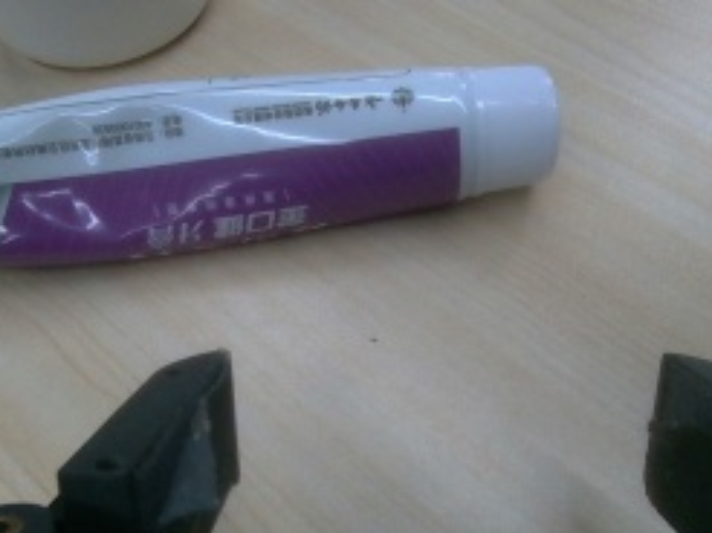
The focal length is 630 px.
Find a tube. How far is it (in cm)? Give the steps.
Location: (157, 169)
Edges: (155, 84), (172, 254)
Size in the image = sqrt((172 - 155)^2 + (254 - 84)^2) = 171 px
True size: about 3.8 cm
Depth = focal length * true size / size in the image = 630 * 3.8 / 171 = 14.0 cm
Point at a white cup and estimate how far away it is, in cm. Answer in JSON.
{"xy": [68, 33], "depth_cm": 18.6}
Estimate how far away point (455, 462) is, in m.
0.132
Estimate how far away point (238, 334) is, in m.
0.148
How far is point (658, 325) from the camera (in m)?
0.145
